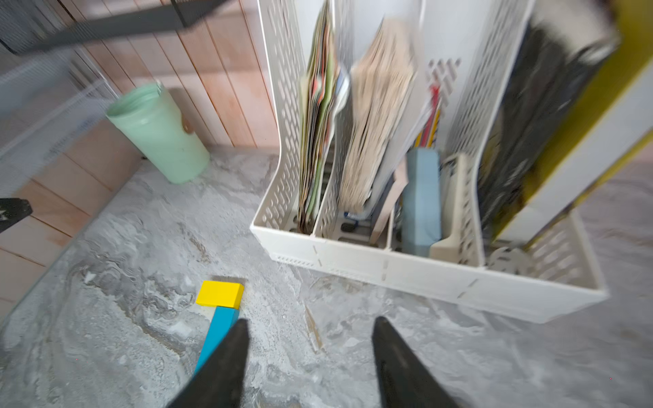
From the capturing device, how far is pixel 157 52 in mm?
460

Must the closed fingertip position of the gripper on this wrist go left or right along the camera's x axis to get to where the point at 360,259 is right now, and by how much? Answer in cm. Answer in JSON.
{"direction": "right", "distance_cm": 5.3}

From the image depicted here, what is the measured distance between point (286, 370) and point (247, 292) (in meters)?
0.110

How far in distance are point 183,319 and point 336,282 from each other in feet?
0.741

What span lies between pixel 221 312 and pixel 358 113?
0.965 ft

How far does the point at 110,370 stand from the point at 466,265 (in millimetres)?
463

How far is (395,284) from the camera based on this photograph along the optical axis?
28.6 centimetres

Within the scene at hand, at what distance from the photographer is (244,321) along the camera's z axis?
9.1 cm

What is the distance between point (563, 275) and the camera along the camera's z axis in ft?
0.746

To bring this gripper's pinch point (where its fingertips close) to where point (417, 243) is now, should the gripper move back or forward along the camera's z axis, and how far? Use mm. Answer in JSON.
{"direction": "forward", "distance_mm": 155}

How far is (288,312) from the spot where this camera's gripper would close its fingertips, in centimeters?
23.0

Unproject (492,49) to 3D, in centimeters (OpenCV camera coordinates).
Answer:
(18.3, -14.4, 23.2)

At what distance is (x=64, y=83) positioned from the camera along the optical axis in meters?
0.461

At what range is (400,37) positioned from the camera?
8.21 inches

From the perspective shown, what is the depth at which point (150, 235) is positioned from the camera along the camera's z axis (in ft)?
1.434

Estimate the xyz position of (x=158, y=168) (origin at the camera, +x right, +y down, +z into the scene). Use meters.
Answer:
(-0.335, -0.067, 0.496)

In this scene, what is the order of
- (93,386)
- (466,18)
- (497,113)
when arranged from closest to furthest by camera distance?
(497,113), (466,18), (93,386)

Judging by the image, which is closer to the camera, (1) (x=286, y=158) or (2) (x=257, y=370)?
(2) (x=257, y=370)

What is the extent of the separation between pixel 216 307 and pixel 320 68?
0.309 metres

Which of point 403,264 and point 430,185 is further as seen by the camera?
point 430,185

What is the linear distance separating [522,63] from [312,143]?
20.2 cm

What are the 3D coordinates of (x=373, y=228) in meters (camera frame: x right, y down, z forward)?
(0.076, 0.033, 0.288)

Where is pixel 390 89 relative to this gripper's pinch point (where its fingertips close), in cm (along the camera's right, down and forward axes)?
(6.5, -14.0, 10.1)

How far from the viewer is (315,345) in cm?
27.6

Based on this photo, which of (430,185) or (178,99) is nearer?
(430,185)

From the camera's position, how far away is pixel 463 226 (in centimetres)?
25.1

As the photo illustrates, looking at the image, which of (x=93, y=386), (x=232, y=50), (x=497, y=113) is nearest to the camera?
(x=497, y=113)
